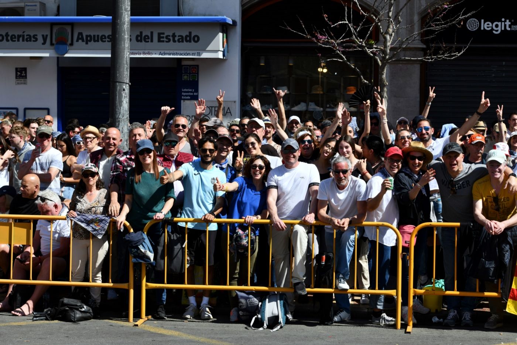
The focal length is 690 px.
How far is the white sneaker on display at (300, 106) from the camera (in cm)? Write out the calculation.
Endpoints: (291, 108), (306, 108)
Actual size ≈ 38.2 cm
Size in the image = 306 - 291 = 15 px
Depth = focal length · actual size / size in the image = 690 · 38.2 / 15 = 1757.2 cm
